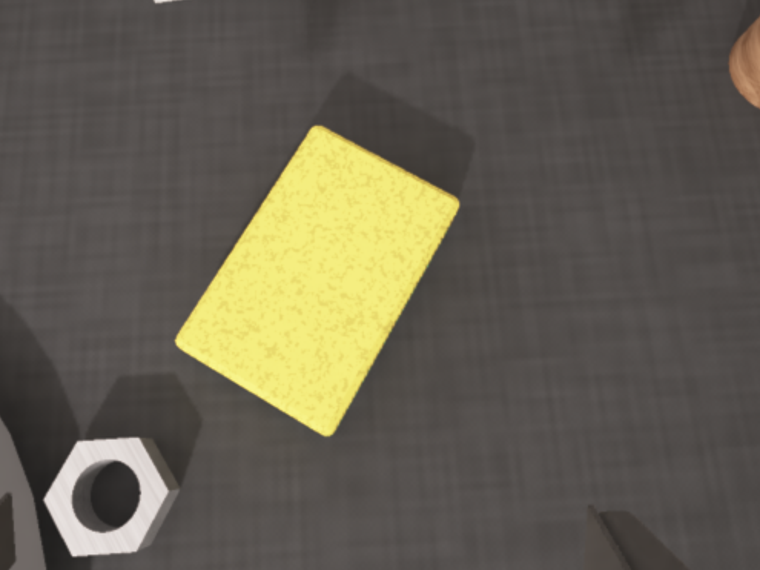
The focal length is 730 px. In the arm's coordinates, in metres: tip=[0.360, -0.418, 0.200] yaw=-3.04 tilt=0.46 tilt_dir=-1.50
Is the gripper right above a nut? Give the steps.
Nut: pixel (80, 509)
Spot straight below the gripper: (321, 495)
Gap right in the picture ≈ -0.073 m
Gap up in the picture ≈ -0.005 m
Picture right, in the arm's axes = (cos(yaw), sin(yaw)) = (cos(-3.04), sin(-3.04)) = (-0.995, -0.101)
Picture up, in the arm's axes = (-sin(yaw), cos(yaw)) = (0.101, -0.995)
Move = gap right * picture right + gap up * picture up = -0.073 * (-0.995, -0.101) + (-0.005) * (0.101, -0.995) = (0.072, 0.012) m
Target = tip + move = (0.360, -0.418) + (0.072, 0.012) = (0.432, -0.406) m
Distance to move = sqrt(0.072^2 + 0.012^2) = 0.073 m
Lined up (within 0.02 m)? 0.073 >= 0.02, so no
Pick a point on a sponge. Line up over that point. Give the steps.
Sponge: pixel (320, 278)
Spot straight below the gripper: (321, 495)
Gap right in the picture ≈ -0.001 m
Gap up in the picture ≈ 0.065 m
Picture right, in the arm's axes = (cos(yaw), sin(yaw)) = (cos(-3.04), sin(-3.04)) = (-0.995, -0.101)
Picture up, in the arm's axes = (-sin(yaw), cos(yaw)) = (0.101, -0.995)
Move = gap right * picture right + gap up * picture up = -0.001 * (-0.995, -0.101) + 0.065 * (0.101, -0.995) = (0.008, -0.065) m
Target = tip + move = (0.360, -0.418) + (0.008, -0.065) = (0.368, -0.483) m
Distance to move = sqrt(0.008^2 + (-0.065)^2) = 0.065 m
Lined up before the move (within 0.02 m)? 0.065 >= 0.02, so no
